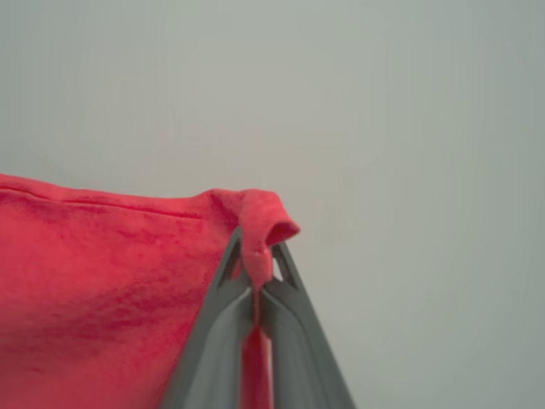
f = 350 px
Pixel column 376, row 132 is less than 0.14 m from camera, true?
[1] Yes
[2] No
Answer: 2
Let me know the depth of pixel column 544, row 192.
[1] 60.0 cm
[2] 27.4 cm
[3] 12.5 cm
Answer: 2
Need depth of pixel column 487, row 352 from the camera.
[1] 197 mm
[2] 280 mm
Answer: 2
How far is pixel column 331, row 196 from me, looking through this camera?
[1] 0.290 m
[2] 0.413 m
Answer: 1
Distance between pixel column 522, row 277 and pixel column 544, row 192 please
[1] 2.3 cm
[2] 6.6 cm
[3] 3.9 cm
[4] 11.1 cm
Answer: 2
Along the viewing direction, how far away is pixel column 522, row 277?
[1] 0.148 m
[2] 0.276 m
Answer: 2
